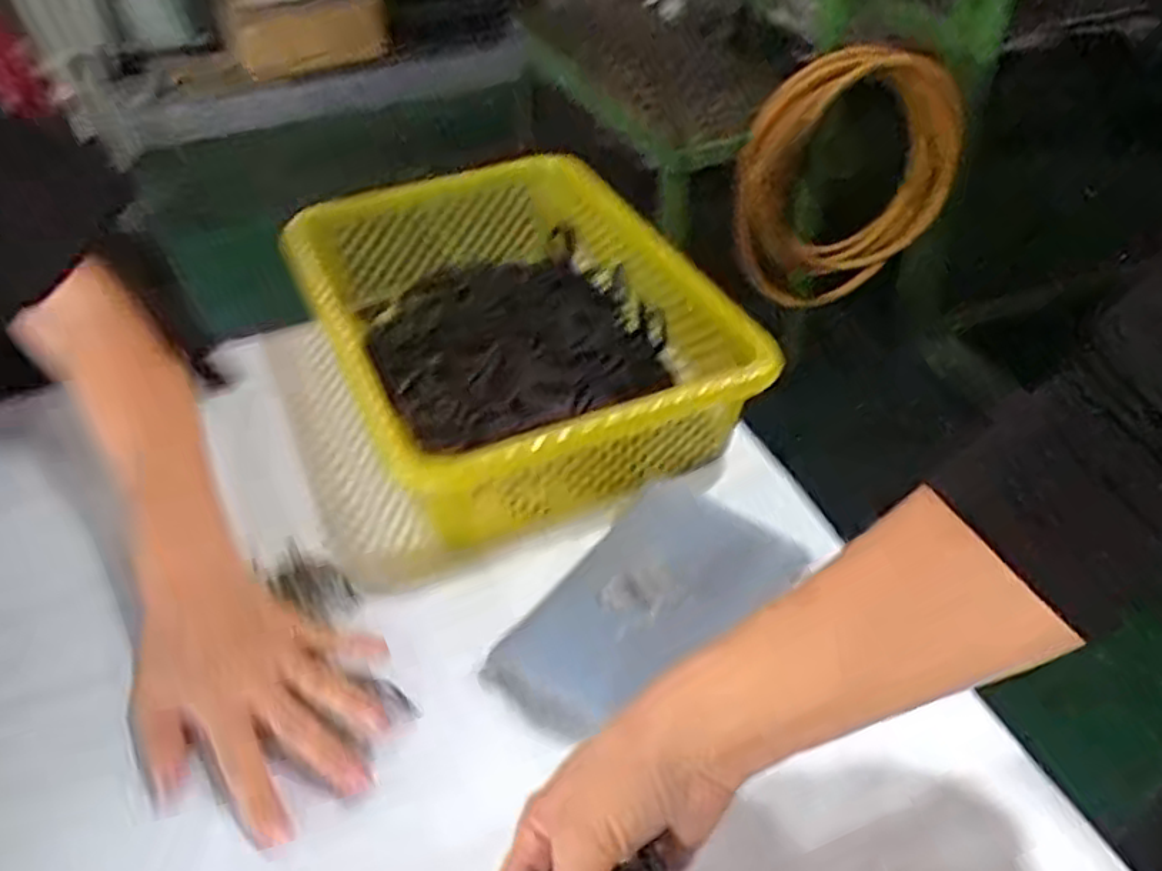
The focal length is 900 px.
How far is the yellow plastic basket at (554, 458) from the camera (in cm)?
66.8
